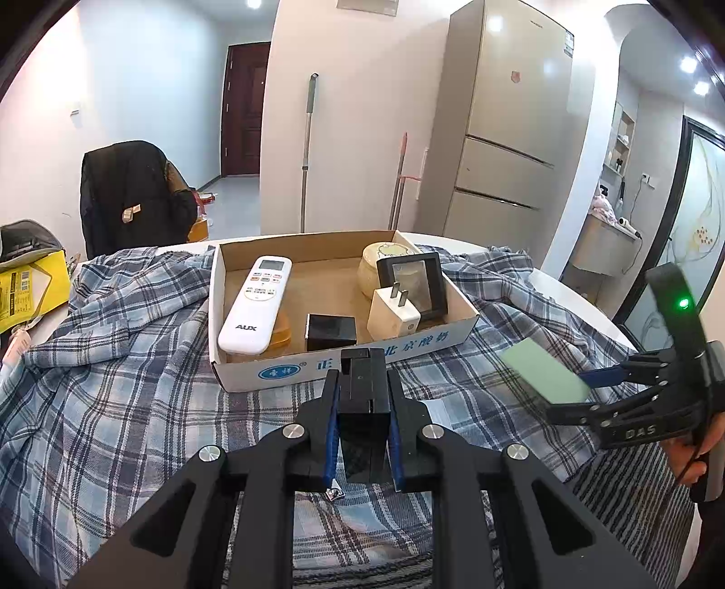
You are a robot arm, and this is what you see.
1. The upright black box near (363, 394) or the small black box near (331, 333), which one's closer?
The upright black box
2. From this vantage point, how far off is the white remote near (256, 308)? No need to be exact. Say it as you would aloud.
Twenty-two centimetres
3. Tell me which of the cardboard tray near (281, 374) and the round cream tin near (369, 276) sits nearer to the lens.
The cardboard tray
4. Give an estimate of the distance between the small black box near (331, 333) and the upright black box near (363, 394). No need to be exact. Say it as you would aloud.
Thirteen centimetres
